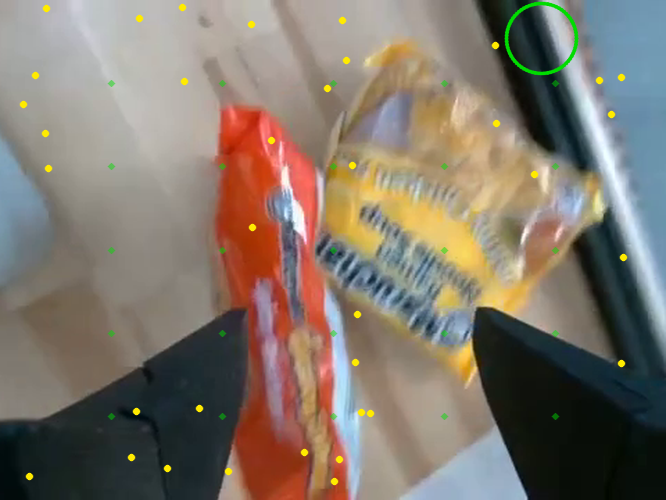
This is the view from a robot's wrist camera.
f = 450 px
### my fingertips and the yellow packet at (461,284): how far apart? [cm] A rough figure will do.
Straight-line range from the fingertips to the yellow packet at (461,284): 11 cm.

